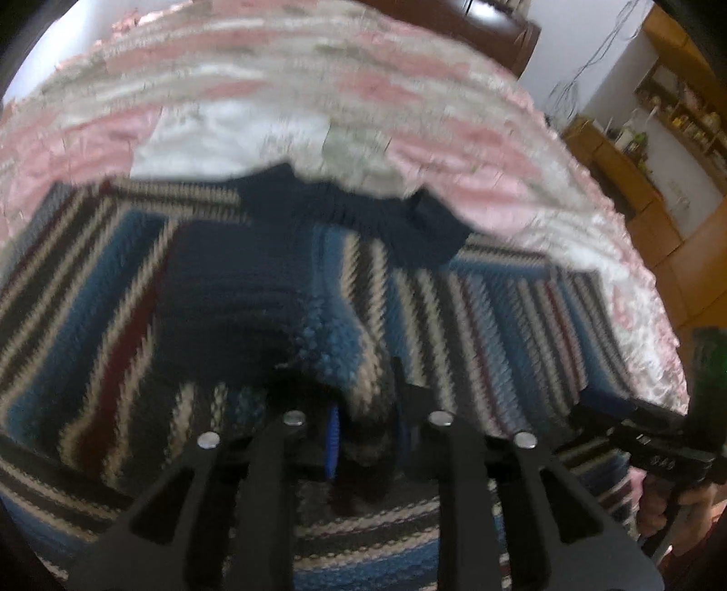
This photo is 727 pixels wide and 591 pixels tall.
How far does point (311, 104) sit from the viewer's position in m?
0.26

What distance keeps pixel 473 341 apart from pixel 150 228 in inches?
8.32

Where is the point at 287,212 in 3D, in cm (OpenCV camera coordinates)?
(-5.0, -5.5, 16.8)

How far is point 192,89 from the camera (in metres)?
0.21

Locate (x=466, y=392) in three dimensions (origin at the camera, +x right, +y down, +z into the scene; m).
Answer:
(0.058, 0.054, 0.146)

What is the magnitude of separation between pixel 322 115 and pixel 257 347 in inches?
9.27

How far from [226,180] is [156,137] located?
98mm

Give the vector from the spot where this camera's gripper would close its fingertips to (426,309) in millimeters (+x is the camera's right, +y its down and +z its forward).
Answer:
(37, -28, 36)

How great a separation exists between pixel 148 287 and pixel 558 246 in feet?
1.28

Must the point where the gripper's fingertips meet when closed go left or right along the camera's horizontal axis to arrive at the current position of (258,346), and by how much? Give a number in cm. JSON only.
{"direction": "left", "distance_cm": 4.3}

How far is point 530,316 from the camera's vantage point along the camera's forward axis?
7.72 inches

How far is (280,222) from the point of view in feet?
0.53

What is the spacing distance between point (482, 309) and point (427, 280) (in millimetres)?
46

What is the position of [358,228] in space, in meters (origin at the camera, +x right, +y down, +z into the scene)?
(-0.005, -0.047, 0.184)

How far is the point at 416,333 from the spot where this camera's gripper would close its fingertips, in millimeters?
41

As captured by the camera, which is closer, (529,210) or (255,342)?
(255,342)

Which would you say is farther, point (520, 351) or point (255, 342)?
point (520, 351)

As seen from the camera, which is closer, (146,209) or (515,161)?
(146,209)

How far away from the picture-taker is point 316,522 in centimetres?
8.7

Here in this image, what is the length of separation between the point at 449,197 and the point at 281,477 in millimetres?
260

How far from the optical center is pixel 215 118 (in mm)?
180

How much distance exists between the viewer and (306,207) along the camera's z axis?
0.18 metres

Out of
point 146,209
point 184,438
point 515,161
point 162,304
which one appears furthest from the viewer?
point 515,161

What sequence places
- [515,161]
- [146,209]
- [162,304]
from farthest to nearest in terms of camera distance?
[515,161] → [146,209] → [162,304]

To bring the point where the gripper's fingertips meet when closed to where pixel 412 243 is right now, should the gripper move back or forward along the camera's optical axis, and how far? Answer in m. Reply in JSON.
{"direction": "forward", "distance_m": 0.065}

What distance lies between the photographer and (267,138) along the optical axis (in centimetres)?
19.5

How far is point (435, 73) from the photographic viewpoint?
21.13 inches
